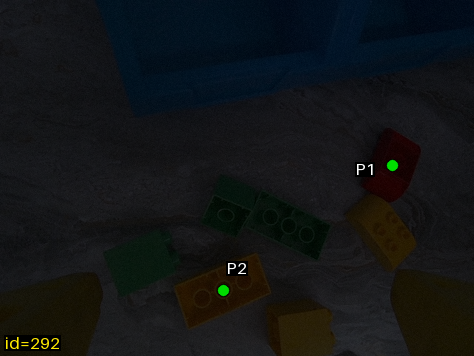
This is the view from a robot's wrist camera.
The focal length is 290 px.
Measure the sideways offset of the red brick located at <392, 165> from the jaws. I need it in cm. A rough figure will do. right: 13 centimeters
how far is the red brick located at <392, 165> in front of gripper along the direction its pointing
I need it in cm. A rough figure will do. roughly 17 centimeters
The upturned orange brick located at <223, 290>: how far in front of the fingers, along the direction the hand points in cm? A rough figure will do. roughly 9 centimeters
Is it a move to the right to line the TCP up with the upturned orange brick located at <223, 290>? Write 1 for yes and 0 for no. 0
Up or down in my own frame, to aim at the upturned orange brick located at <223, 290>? down
